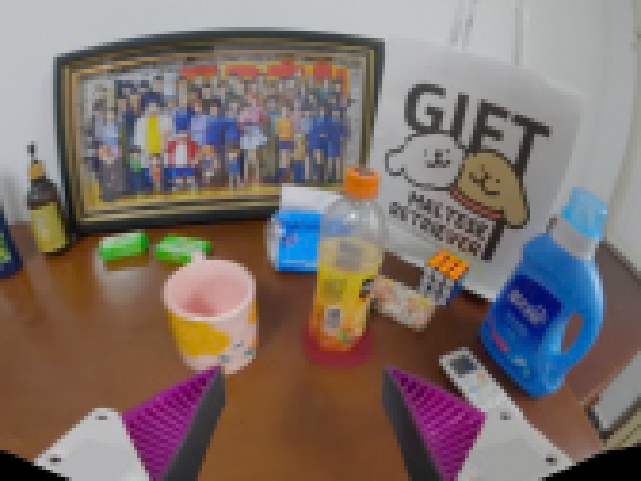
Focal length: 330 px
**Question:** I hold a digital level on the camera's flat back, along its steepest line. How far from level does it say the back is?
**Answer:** 58°

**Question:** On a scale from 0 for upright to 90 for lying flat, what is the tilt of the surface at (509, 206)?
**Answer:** 1°

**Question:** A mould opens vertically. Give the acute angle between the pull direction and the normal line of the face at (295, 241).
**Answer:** 60°

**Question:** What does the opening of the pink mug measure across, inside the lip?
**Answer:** 8.6 cm

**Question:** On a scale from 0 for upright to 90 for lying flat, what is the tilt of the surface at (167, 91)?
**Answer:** 11°

